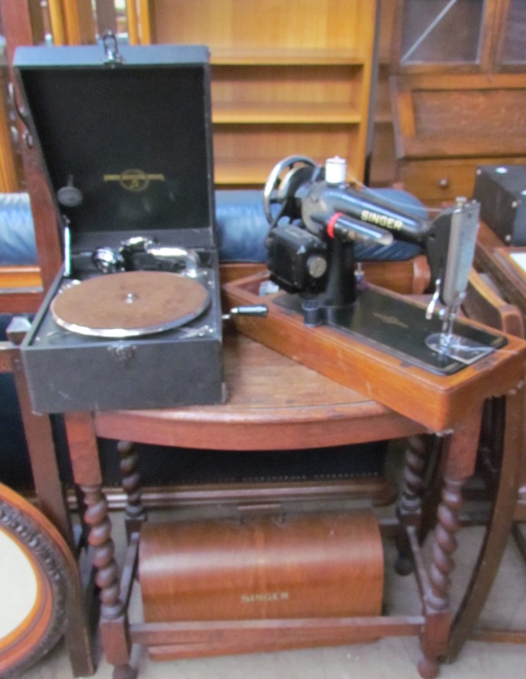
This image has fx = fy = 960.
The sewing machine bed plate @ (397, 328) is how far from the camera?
about 1.41 m
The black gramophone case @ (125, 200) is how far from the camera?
about 1.58 m
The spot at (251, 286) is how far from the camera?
about 1.58 m
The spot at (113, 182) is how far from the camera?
about 1.56 m
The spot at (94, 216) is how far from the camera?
about 1.59 m
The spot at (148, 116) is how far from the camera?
about 1.51 m
